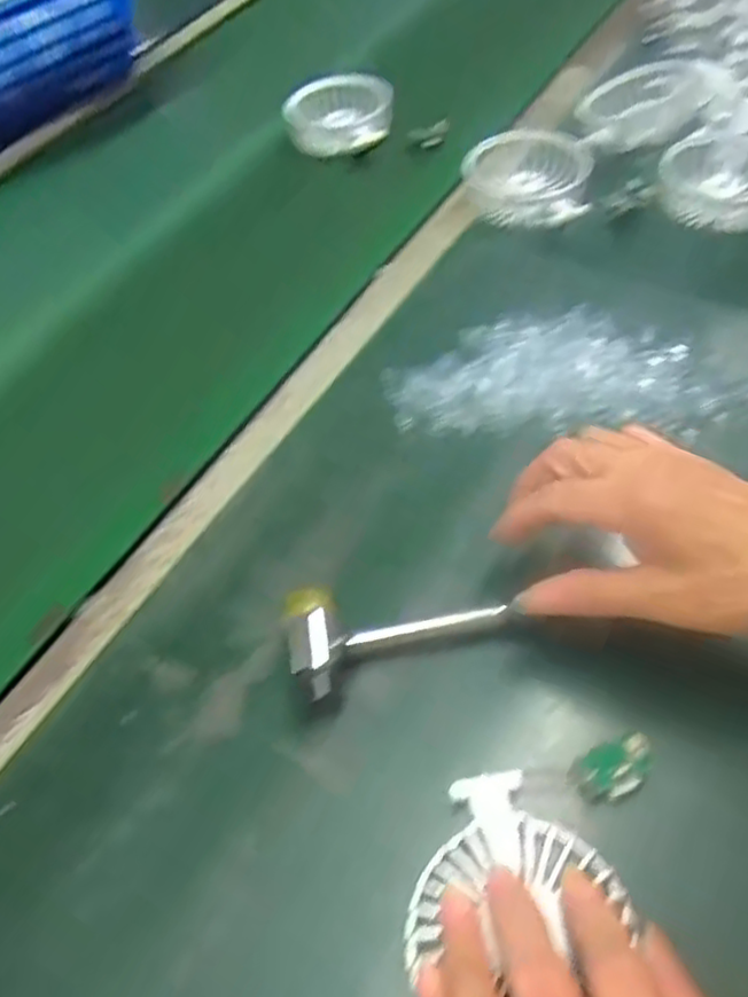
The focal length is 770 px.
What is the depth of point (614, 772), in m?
0.328
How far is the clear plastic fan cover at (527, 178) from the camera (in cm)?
58.2
